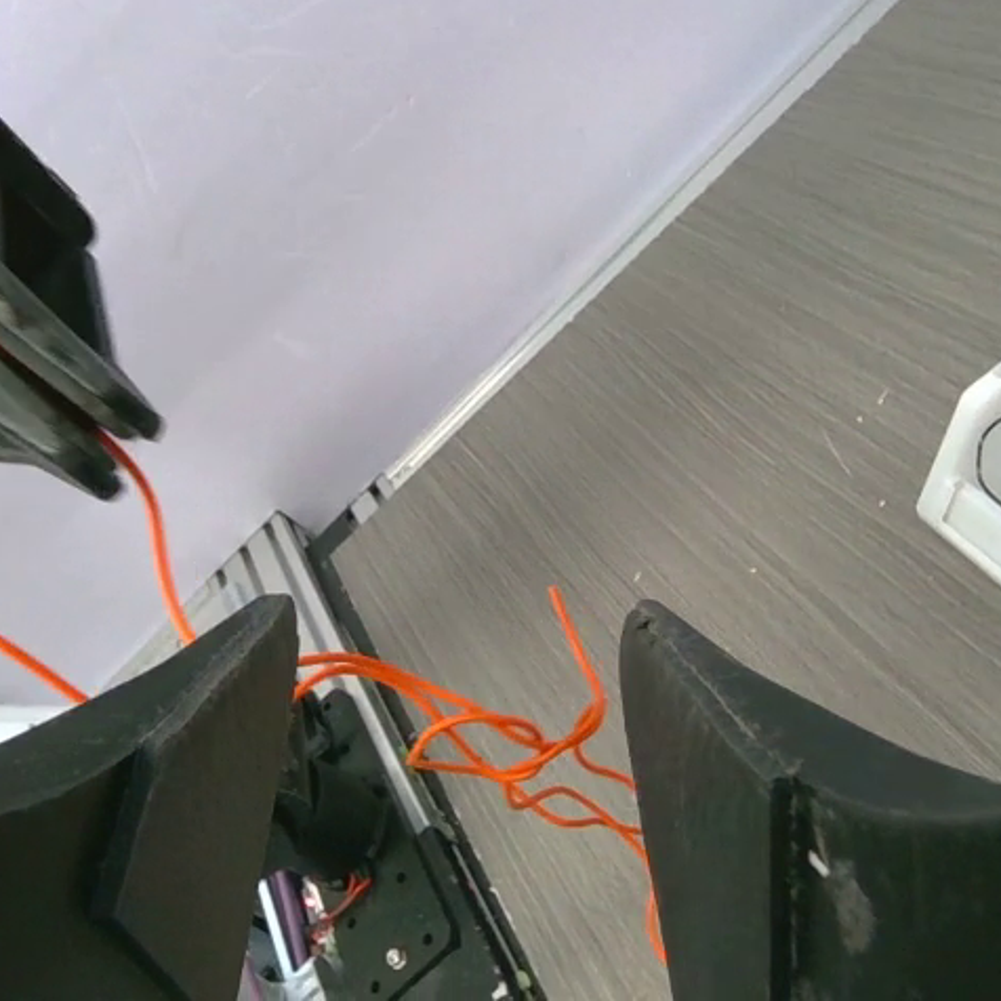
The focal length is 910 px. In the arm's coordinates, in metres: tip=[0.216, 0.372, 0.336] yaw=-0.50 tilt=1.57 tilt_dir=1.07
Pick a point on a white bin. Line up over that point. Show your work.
White bin: at (970, 444)
Going straight down, the gripper lands at: (920, 988)
Gap right in the image ≈ 0.094 m
Gap up in the image ≈ 0.186 m
Image right, in the arm's axes = (cos(yaw), sin(yaw)) = (cos(-0.50), sin(-0.50)) = (0.878, -0.479)
Image up, in the arm's axes = (-sin(yaw), cos(yaw)) = (0.479, 0.878)
Move = gap right × image right + gap up × image up = 0.094 × (0.878, -0.479) + 0.186 × (0.479, 0.878) = (0.172, 0.118) m
Target = tip + move = (0.216, 0.372) + (0.172, 0.118) = (0.388, 0.490) m
Distance to move = √(0.172² + 0.118²) = 0.209 m
Lined up before moving (within 0.02 m)? 0.209 ≥ 0.02, so no
